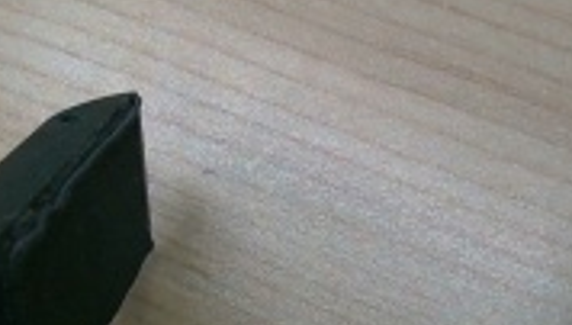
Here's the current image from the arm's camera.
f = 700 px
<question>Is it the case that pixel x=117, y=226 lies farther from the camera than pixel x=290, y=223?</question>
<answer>No</answer>
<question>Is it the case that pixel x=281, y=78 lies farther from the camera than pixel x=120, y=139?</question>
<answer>Yes</answer>
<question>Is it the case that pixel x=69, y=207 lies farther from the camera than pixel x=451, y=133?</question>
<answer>No</answer>
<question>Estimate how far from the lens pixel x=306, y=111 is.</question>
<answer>11.2 cm</answer>
